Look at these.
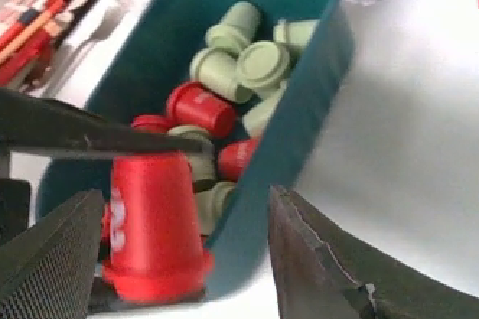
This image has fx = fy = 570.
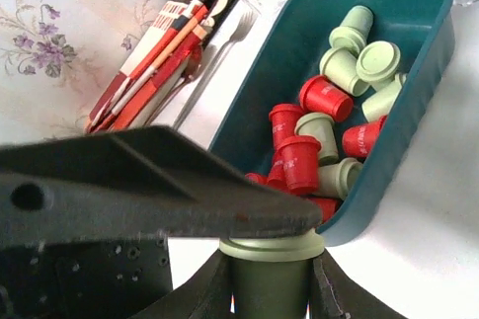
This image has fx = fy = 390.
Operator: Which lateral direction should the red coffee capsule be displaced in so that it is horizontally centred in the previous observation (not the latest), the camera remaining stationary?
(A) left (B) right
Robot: B
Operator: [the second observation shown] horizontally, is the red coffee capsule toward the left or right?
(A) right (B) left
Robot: A
